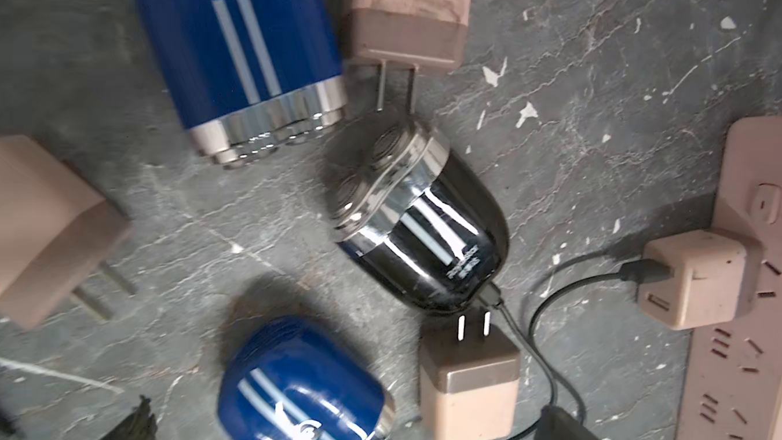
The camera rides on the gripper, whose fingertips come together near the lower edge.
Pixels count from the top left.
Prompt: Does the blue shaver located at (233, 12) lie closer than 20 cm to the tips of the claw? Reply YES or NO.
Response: YES

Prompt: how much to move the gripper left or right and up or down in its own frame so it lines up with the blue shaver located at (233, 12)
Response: In gripper coordinates, pointing the fingers straight at the blue shaver located at (233, 12) calls for a shift of 3.1 cm to the left and 8.6 cm up.

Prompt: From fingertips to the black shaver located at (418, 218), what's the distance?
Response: About 7.0 cm from the black shaver located at (418, 218).

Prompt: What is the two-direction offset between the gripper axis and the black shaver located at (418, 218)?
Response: Aligning the claw with the black shaver located at (418, 218) in the gripper frame takes 2.6 cm to the right and 2.6 cm up.

